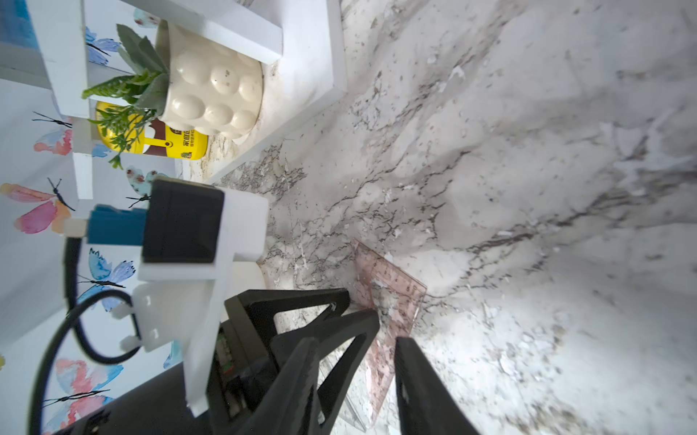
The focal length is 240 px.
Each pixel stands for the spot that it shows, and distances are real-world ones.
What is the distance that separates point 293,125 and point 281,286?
0.163m

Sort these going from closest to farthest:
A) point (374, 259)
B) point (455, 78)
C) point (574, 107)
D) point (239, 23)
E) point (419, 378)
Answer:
point (419, 378) → point (574, 107) → point (455, 78) → point (374, 259) → point (239, 23)

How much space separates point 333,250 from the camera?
0.215 meters

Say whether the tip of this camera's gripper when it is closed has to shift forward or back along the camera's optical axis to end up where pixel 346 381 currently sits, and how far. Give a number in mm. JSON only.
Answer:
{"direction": "forward", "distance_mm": 49}

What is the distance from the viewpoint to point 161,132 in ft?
1.127

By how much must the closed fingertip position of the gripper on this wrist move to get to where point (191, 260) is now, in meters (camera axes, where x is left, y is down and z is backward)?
(0.063, -0.034, 0.000)

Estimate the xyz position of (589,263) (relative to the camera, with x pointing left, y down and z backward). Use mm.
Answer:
(-101, 19, -103)

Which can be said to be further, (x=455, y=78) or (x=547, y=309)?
(x=455, y=78)

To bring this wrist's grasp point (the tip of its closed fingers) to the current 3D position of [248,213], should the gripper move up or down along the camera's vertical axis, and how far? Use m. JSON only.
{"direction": "up", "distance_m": 0.052}

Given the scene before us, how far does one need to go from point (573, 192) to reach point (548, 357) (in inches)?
2.83

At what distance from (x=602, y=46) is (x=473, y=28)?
0.057 m

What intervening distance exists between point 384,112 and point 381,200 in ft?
0.191

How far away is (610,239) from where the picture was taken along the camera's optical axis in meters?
0.099

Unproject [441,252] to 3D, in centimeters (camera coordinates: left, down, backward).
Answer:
(-5.5, 2.0, -14.8)

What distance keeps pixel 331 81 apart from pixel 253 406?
0.642 feet

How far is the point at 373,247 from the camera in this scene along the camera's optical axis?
0.184m

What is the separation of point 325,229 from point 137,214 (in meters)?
0.141

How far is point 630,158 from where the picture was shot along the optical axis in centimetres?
9.5

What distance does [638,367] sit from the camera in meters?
0.094

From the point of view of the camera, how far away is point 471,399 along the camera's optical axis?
0.138m

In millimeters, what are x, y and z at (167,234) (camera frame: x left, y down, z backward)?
(69, 7, -92)

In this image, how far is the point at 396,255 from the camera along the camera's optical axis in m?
0.170

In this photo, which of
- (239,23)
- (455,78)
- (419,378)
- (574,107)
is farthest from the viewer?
(239,23)

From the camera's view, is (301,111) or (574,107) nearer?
(574,107)

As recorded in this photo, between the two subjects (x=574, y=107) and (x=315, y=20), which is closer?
(x=574, y=107)

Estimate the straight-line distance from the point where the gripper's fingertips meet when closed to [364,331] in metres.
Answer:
0.060

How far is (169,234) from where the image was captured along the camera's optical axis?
93 millimetres
